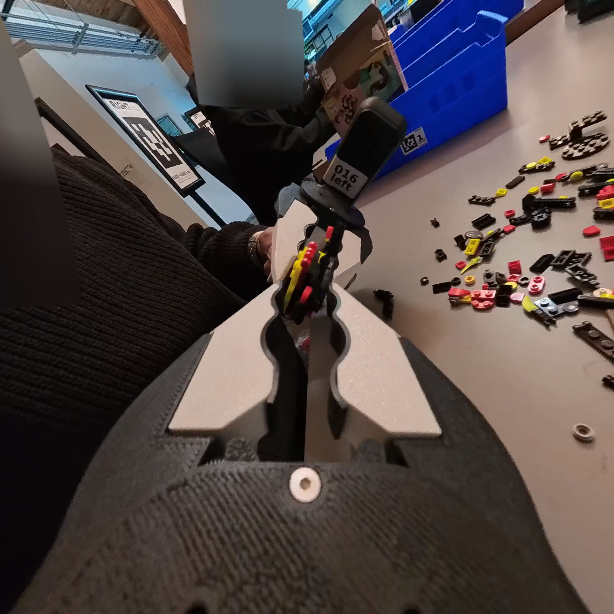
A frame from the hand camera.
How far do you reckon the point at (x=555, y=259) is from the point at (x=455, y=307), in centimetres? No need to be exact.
8 centimetres.
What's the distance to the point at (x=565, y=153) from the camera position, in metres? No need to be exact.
0.26 metres.
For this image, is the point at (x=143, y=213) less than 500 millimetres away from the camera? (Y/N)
Y.
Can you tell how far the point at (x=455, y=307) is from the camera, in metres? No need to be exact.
0.22 metres.
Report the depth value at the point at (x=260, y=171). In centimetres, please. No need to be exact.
101 centimetres.
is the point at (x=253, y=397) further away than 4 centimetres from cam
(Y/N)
Y.
